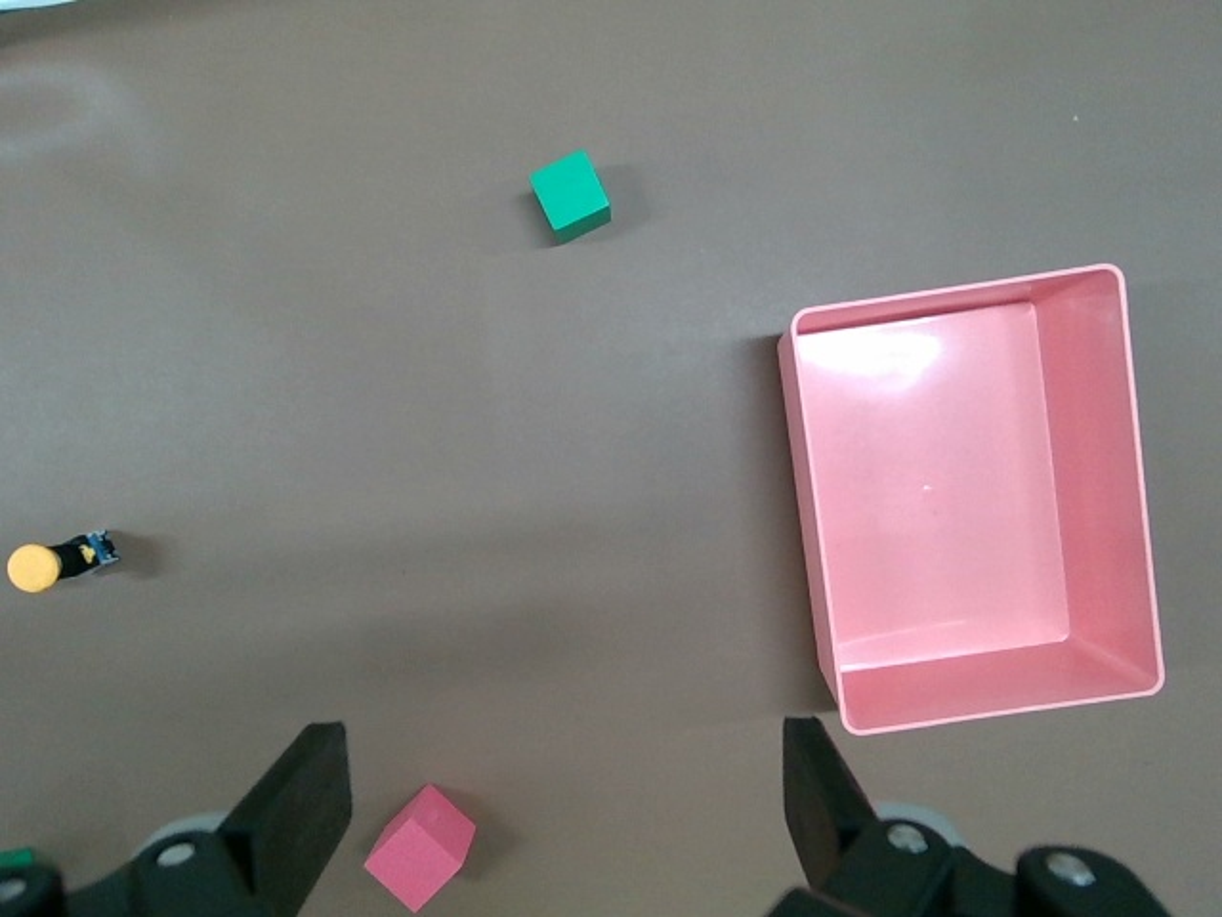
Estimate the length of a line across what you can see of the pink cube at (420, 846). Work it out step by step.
True span ≈ 6.7 cm
Opposite edges: (392, 820), (452, 876)
Span in pixels = √((452 - 392)² + (876 - 820)²) = 82 px
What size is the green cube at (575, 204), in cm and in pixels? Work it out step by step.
True span ≈ 5.8 cm
Opposite edges: (556, 160), (587, 230)
Span in pixels = √((587 - 556)² + (230 - 160)²) = 77 px
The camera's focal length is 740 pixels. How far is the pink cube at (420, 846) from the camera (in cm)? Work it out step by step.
Distance from the camera = focal length × true span / span in pixels = 740 × 6.7 / 82 = 60.5 cm
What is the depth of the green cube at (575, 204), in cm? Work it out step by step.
Distance from the camera = focal length × true span / span in pixels = 740 × 5.8 / 77 = 55.7 cm
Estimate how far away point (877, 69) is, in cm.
60.9
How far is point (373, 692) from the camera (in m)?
0.66
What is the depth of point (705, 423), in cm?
63.5
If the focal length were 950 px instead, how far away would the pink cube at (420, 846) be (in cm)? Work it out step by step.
Distance from the camera = focal length × true span / span in pixels = 950 × 6.7 / 82 = 77.6 cm
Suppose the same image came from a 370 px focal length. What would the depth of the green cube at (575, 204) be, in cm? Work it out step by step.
Distance from the camera = focal length × true span / span in pixels = 370 × 5.8 / 77 = 27.9 cm
